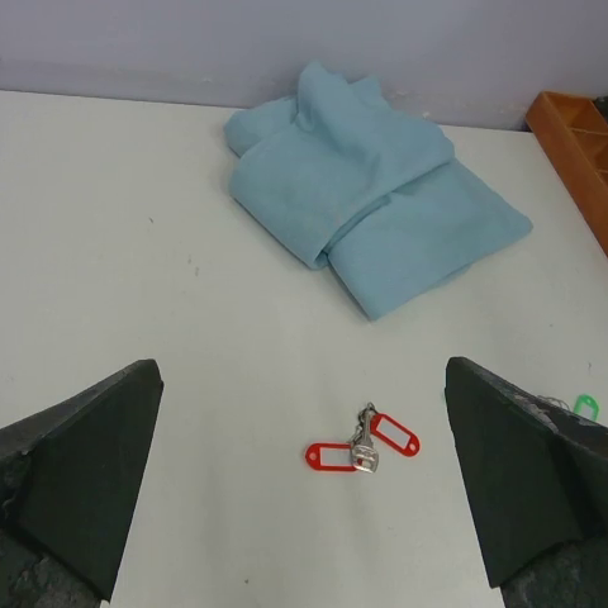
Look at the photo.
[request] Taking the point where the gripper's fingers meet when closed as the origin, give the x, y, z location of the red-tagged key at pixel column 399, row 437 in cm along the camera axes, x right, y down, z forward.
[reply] (8.1, 9.7, 27.7)
